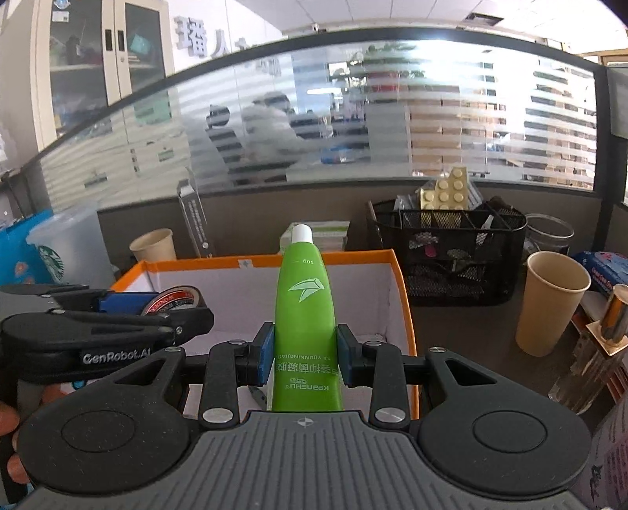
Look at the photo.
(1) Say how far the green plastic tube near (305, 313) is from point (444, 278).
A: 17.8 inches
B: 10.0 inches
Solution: B
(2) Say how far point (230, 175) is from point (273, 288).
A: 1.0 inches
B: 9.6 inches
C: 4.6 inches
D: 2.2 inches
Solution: B
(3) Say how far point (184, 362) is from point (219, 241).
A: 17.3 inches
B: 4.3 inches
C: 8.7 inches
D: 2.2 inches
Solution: A
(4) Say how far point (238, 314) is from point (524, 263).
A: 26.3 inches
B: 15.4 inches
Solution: B
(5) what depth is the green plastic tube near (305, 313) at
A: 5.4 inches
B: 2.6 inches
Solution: A
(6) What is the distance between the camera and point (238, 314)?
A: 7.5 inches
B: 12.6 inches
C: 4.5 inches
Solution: B
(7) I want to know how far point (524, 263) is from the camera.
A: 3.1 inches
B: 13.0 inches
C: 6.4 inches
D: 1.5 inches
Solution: B
